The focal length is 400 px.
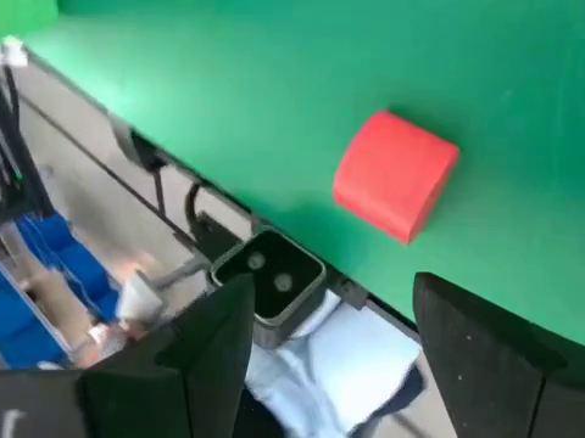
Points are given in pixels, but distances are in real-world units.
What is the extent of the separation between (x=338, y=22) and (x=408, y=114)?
0.138 ft

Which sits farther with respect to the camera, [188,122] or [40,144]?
[40,144]

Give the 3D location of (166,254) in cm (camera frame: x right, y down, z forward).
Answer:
(-73.7, 21.0, 229.7)

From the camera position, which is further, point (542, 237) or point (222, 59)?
point (222, 59)

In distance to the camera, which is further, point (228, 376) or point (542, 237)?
point (542, 237)

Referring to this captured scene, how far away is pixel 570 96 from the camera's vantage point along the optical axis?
0.107 meters

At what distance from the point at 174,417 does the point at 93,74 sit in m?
0.288

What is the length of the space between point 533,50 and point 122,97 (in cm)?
24.7

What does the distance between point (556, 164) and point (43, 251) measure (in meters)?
2.981

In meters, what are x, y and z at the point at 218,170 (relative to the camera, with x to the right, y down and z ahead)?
(-0.046, -0.030, 0.245)

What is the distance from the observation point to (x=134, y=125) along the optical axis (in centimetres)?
27.8

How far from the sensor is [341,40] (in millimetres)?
145

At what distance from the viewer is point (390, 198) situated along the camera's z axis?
0.445 ft

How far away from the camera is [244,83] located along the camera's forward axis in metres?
0.191

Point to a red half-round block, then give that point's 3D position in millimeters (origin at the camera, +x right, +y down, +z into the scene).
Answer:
(395,174), at (35, -15, 133)

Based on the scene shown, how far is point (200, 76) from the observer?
20.9cm

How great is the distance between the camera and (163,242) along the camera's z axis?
2.209 m

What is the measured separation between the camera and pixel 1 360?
210.4cm
